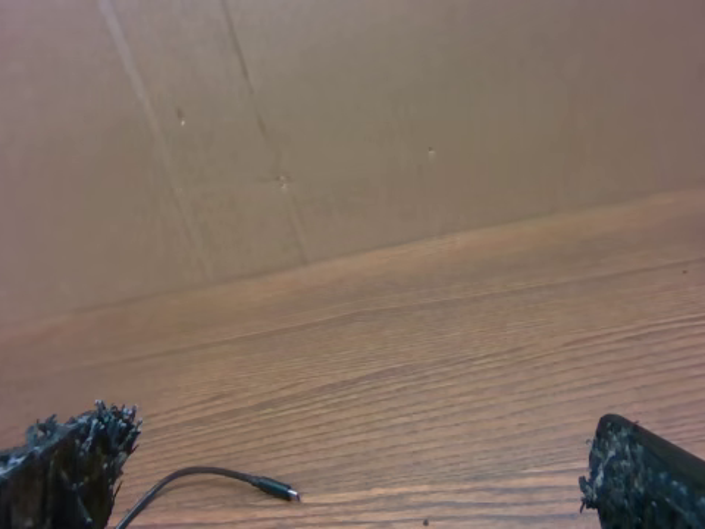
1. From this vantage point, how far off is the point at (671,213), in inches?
20.1 inches
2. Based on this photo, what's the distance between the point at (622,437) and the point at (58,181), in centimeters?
73.3 centimeters
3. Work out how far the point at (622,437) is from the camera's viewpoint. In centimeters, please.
8.5 centimeters
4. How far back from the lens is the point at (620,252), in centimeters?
47.1 centimeters
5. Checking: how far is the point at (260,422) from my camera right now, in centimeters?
39.1 centimeters
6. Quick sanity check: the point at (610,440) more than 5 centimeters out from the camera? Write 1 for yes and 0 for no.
1
